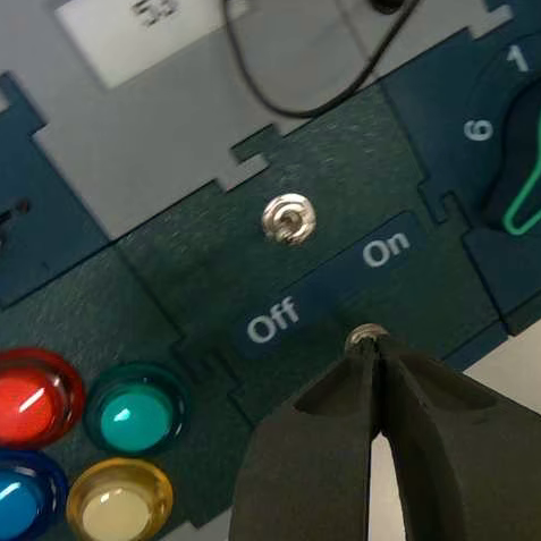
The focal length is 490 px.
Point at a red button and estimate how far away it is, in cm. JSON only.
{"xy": [25, 388], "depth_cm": 15.8}
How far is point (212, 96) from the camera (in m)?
0.163
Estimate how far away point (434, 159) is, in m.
0.189
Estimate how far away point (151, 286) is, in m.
0.170
